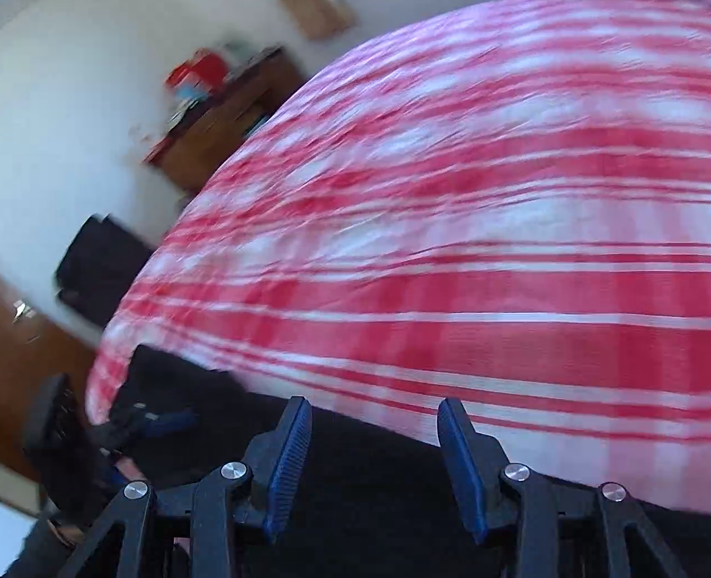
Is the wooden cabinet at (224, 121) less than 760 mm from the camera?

No

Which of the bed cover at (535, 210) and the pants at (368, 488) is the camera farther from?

The bed cover

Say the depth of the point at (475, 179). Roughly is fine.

Roughly 277 mm

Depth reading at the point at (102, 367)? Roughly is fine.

Roughly 524 mm

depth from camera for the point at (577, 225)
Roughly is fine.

Roughly 191 mm

